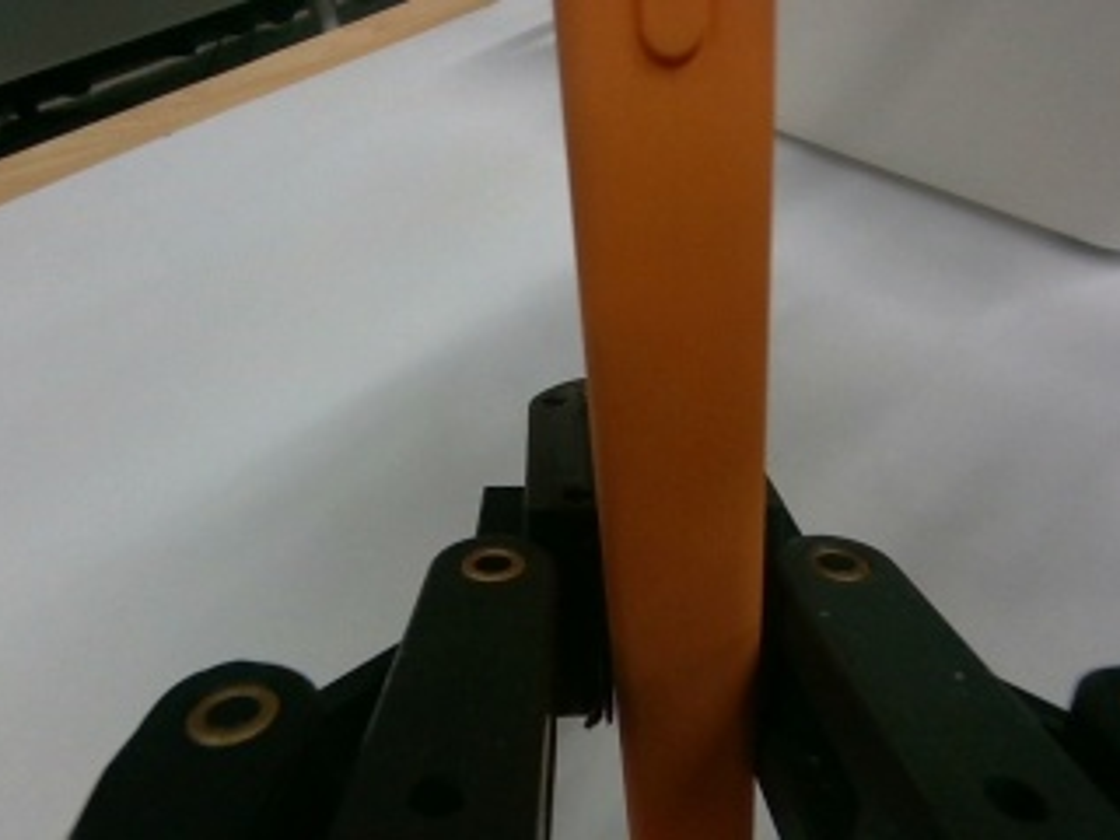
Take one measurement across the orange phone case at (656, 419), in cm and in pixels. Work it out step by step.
Actual size: about 1.4 cm
Opposite edges: (593, 419), (764, 419)
Size in pixels = 764 - 593 = 171 px
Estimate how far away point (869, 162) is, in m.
0.291
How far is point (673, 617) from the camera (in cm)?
6.9
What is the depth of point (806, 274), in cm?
25.7
